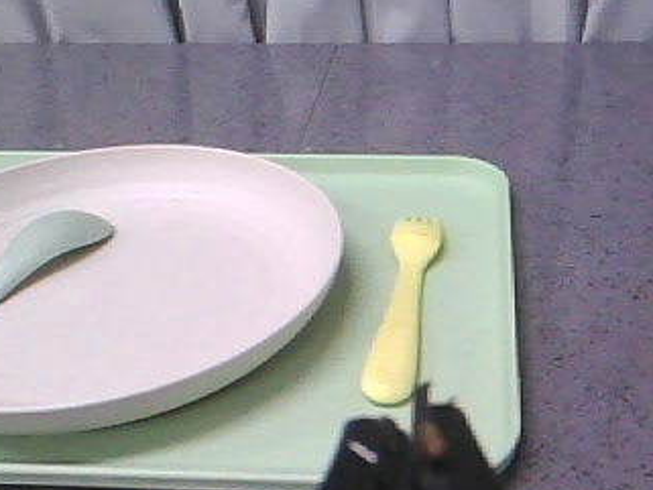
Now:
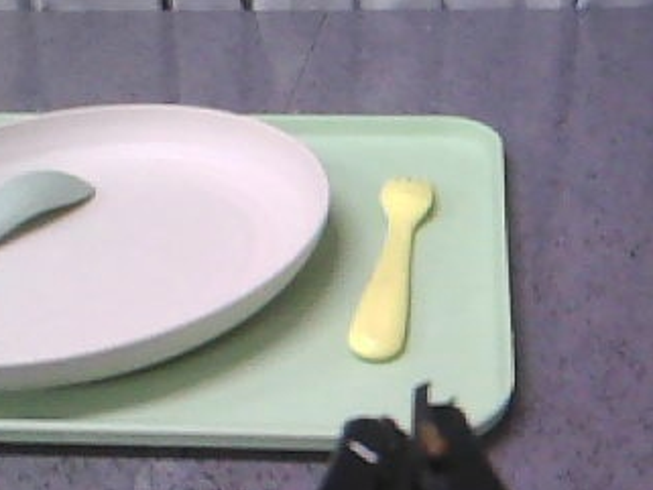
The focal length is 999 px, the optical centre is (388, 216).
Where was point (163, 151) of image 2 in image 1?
[181, 191]
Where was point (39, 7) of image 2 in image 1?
[56, 39]
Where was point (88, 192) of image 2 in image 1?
[108, 231]
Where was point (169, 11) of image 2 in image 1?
[184, 44]
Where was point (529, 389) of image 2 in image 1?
[535, 435]
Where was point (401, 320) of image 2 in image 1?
[412, 364]
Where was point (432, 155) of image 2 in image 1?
[441, 194]
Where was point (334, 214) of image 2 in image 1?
[347, 255]
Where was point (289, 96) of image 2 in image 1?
[302, 133]
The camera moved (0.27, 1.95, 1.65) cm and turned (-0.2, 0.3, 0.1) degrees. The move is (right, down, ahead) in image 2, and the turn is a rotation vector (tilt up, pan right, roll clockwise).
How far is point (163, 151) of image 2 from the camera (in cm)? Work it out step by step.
In image 1: (181, 191)
Lens distortion: small
Corrected for the turn = (181, 191) rotated by (0.2, -0.3, -0.1) degrees = (175, 188)
Parallax in y = 188 - 151 = 37 px
Pixels from centre = 188 - 216 = -28 px
Depth = (focal length * move down - pixels from centre * move ahead) / parallax = (999 * 1.95 - (-28) * 1.65) / 37 = (1948.05 - (-46.2)) / 37 = 1994.25 / 37 = 53.9 cm
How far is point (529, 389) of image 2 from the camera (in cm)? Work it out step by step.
In image 1: (535, 435)
Lens distortion: small
Corrected for the turn = (535, 435) rotated by (0.2, -0.3, -0.1) degrees = (530, 431)
Parallax in y = 431 - 389 = 42 px
Pixels from centre = 431 - 216 = 215 px
Depth = (focal length * move down - pixels from centre * move ahead) / parallax = (999 * 1.95 - 215 * 1.65) / 42 = (1948.05 - 354.75) / 42 = 1593.3 / 42 = 37.9 cm
